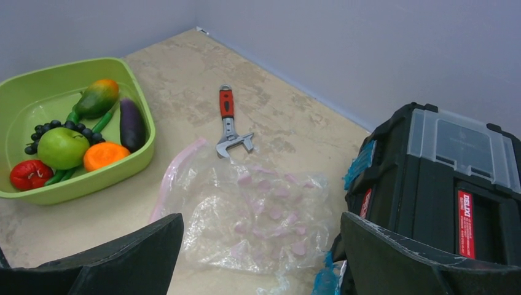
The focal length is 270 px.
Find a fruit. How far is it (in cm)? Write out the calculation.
Location: (64, 145)
Edges: (53, 167), (70, 130)
Span in pixels = √((70 − 53)² + (167 − 130)²) = 41 px
Real span ≈ 7.5 cm
Distance from the camera = focal length × real span ÷ span in pixels = 270 × 7.5 ÷ 41 = 49.4 cm
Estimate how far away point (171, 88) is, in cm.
72.6
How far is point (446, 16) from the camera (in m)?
0.45
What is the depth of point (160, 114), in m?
0.66
